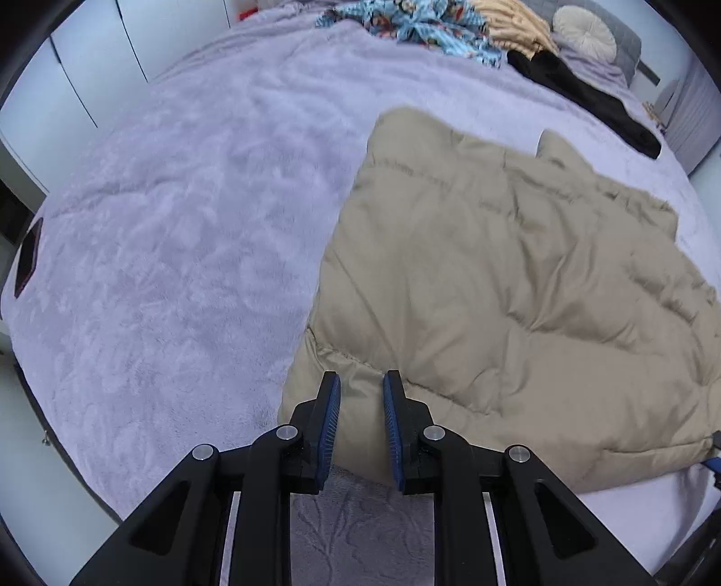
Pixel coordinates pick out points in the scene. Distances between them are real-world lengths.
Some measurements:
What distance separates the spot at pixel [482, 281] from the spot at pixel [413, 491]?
about 0.107 metres
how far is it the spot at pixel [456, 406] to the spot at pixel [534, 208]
about 0.136 metres
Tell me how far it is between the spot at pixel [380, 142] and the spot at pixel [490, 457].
about 0.189 metres
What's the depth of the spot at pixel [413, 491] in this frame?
about 0.065 metres
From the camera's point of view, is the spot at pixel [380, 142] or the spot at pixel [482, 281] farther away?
the spot at pixel [380, 142]
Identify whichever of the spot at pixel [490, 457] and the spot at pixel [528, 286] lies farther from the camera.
the spot at pixel [528, 286]
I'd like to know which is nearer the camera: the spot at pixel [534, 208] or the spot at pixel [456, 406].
the spot at pixel [456, 406]
